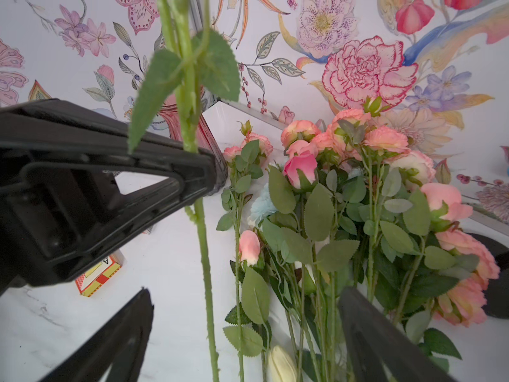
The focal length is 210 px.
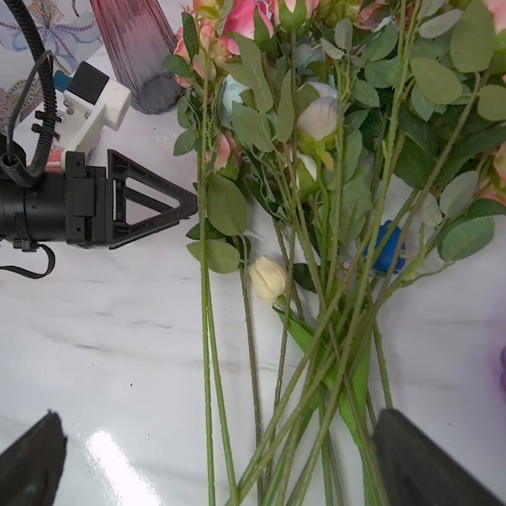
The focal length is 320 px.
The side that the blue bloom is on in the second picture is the right.
